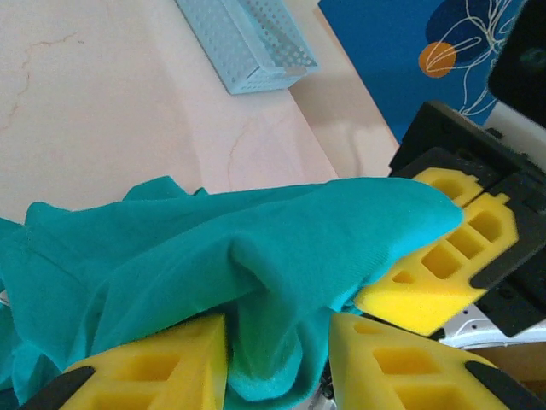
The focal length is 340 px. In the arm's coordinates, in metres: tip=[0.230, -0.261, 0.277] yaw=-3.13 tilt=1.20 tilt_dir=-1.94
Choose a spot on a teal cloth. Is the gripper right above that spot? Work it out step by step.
Teal cloth: at (279, 258)
Going straight down, the gripper lands at: (42, 394)
Offset right in the image ≈ -0.016 m (measured parallel to the ground, though from here the point appears right of the landing spot)
Offset up in the image ≈ 0.010 m
Image right, in the arm's axes = (cos(yaw), sin(yaw)) = (cos(-3.13), sin(-3.13)) = (-1.000, -0.012)
Image up, in the arm's axes = (-sin(yaw), cos(yaw)) = (0.012, -1.000)
Move = offset right × image right + offset up × image up = -0.016 × (-1.000, -0.012) + 0.010 × (0.012, -1.000) = (0.016, -0.010) m
Goal = tip + move = (0.230, -0.261) + (0.016, -0.010) = (0.246, -0.271) m
Distance to move = √(0.016² + (-0.010)²) = 0.019 m
Lined up (within 0.02 m)? 0.019 < 0.02, so yes
